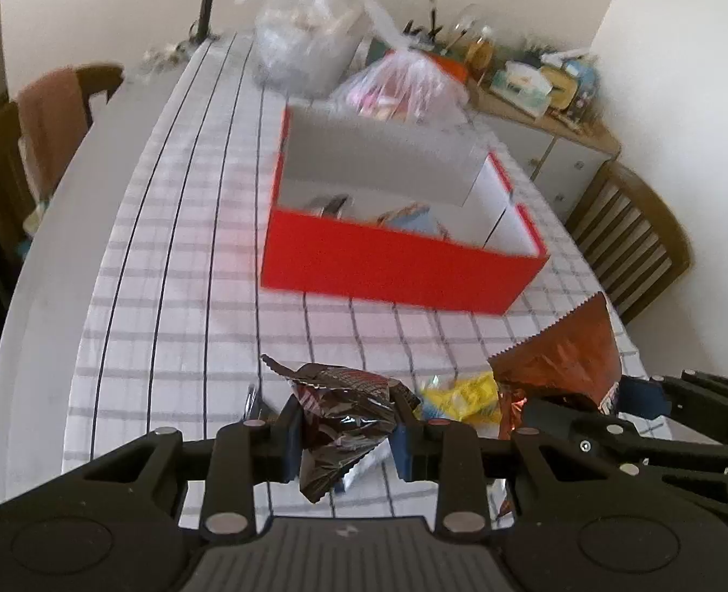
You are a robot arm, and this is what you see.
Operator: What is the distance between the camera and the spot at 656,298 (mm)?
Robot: 953 millimeters
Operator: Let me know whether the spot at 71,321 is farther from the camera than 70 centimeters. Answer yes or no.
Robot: No
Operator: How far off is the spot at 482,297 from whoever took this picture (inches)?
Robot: 16.3 inches
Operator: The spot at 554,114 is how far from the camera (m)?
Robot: 1.036 meters
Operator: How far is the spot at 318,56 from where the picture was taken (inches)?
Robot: 24.6 inches
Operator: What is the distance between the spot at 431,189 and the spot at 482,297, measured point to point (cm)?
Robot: 19.7 centimeters
